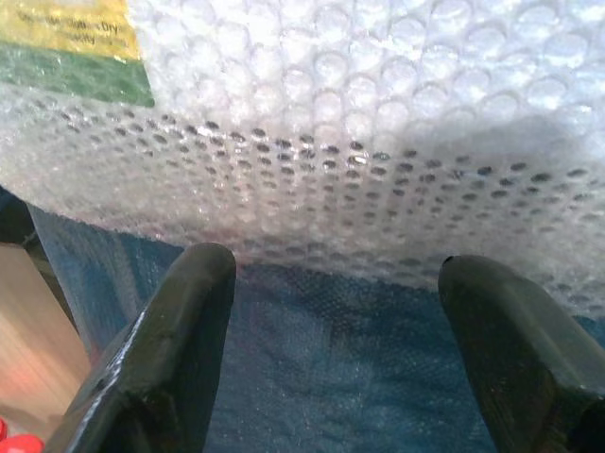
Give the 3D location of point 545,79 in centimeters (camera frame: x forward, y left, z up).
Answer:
(8.5, -5.4, 3.2)

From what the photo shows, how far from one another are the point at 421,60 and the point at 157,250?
5.80 inches

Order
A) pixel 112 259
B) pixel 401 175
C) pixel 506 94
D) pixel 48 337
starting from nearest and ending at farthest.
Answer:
pixel 506 94
pixel 401 175
pixel 112 259
pixel 48 337

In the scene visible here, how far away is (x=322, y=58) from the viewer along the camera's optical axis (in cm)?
9.3

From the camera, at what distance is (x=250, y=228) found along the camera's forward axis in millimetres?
144

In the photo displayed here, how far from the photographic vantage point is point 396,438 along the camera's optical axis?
0.219 meters

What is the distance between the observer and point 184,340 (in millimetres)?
61

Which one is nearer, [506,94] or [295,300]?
[506,94]

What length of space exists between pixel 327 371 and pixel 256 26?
167 mm

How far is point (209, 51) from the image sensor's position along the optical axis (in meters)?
0.098

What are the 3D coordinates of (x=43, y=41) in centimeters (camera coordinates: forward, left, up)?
(10.8, 7.4, 5.2)

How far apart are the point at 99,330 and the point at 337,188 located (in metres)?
0.214

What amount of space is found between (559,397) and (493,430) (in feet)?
0.074

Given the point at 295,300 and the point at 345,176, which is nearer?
the point at 345,176

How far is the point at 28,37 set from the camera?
0.108 metres

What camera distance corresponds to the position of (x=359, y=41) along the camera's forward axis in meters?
0.088

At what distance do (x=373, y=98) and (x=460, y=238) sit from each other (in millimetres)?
59

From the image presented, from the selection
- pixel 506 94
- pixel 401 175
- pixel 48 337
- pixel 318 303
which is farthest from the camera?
pixel 48 337

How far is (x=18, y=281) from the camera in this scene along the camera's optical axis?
0.407 meters

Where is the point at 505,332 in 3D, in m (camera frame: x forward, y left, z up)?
(0.070, -0.037, -0.020)

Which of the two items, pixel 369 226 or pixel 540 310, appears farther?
pixel 369 226

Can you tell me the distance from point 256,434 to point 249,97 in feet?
0.739

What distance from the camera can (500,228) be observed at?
12.1cm
